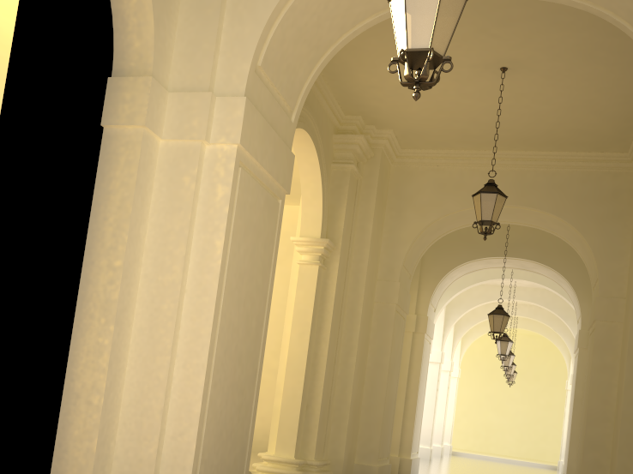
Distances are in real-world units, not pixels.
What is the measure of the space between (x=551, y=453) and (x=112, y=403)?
3573cm

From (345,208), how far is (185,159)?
7.00 m

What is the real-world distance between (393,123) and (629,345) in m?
5.53

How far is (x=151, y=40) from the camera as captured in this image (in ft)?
21.8

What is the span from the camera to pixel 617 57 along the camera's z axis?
1077cm

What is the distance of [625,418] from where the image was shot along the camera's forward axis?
12.1m

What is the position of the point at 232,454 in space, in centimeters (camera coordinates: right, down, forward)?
(-80, 206, 689)

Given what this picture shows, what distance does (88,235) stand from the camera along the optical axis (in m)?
6.40

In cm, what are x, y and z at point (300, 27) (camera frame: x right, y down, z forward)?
(-16, -195, 743)

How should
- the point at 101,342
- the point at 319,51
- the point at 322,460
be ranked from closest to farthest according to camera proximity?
the point at 101,342 → the point at 319,51 → the point at 322,460

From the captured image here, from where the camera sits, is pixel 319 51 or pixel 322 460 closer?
pixel 319 51

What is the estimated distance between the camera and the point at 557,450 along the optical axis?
37676mm

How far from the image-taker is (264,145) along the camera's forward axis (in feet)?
23.7

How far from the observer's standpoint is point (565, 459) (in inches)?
713

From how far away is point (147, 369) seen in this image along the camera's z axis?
6.29m

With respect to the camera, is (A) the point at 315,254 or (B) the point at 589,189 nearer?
(A) the point at 315,254

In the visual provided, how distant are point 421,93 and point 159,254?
719 centimetres

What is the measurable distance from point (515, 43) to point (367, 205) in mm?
4377

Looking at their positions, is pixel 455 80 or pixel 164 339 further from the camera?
pixel 455 80

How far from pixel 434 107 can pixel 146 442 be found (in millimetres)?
8628

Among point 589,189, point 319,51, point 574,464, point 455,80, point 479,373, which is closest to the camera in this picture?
point 319,51

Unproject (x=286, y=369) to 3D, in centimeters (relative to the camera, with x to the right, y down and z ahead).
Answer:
(-50, 225, 1267)

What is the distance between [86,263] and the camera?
6.35m
